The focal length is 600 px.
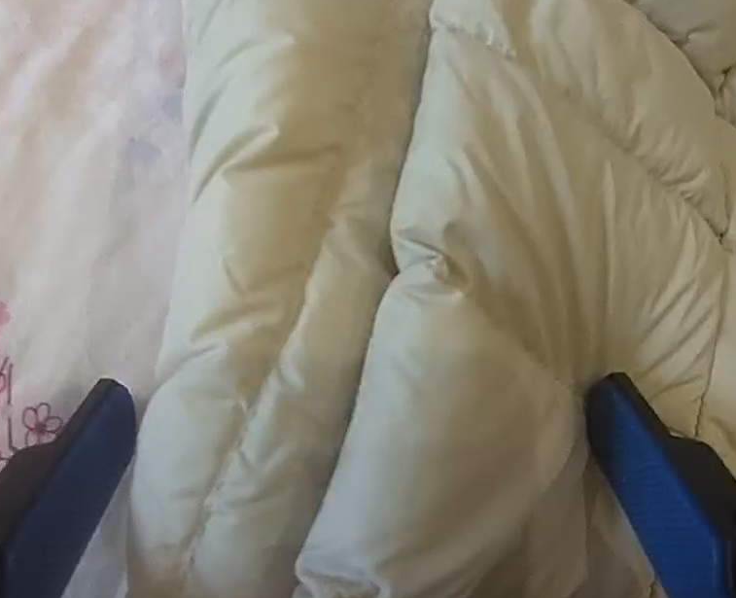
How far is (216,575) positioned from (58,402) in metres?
0.055

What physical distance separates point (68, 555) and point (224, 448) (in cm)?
3.5

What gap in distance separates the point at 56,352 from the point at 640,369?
0.403 feet

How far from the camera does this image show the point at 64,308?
11.5 cm

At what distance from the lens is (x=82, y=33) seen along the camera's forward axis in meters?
0.124

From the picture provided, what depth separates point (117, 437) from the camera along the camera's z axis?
10.3 cm

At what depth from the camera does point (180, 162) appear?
0.130 meters

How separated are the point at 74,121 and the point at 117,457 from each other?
76 millimetres

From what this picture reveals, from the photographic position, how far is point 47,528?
2.99 inches

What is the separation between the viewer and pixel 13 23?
0.118 m

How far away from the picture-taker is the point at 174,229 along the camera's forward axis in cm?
12.7

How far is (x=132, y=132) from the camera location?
126mm

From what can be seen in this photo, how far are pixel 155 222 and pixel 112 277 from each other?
16mm

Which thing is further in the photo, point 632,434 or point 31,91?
point 31,91

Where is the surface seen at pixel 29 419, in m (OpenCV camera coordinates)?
(-0.070, 0.027, 0.109)

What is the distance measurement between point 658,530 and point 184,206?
0.114 meters

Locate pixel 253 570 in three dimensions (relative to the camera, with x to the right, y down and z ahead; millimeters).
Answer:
(-17, 41, 82)

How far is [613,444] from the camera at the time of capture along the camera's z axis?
100mm

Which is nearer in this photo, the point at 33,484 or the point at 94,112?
the point at 33,484

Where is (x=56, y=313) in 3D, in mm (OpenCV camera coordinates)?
(-66, 5, 115)
